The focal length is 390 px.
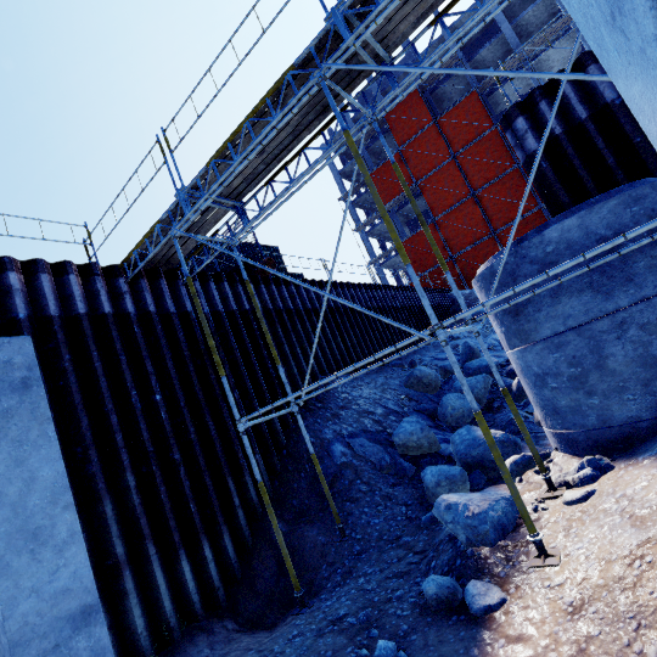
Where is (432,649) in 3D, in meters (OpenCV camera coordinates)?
(1.08, 3.32, 3.96)

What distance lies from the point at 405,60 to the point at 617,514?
50909mm

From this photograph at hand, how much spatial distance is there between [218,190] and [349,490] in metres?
6.84

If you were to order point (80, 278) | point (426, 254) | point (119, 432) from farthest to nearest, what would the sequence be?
point (426, 254) > point (80, 278) > point (119, 432)

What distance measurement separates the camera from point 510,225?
108 feet

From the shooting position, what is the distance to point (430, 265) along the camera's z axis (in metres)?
37.0

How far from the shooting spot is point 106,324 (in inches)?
324

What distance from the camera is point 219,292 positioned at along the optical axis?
442 inches

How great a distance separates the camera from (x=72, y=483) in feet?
21.6

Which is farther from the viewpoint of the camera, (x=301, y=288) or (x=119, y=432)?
(x=301, y=288)

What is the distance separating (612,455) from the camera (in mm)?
5646

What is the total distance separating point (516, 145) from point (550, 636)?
9644mm

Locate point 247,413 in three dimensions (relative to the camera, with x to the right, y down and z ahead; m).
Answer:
(-2.10, 2.21, 10.09)

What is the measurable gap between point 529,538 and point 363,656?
90.3 inches

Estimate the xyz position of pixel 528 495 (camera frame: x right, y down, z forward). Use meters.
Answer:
(2.98, 2.49, 5.72)

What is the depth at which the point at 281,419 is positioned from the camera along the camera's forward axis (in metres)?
10.8

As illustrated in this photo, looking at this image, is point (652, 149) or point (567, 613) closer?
point (567, 613)

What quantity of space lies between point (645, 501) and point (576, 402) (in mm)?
2194

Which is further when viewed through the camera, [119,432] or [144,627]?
[119,432]

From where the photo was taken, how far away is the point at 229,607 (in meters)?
7.46

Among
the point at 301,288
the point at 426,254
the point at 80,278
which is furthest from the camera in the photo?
the point at 426,254

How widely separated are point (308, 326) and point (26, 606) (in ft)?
35.7

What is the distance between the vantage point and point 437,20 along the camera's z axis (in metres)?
6.02
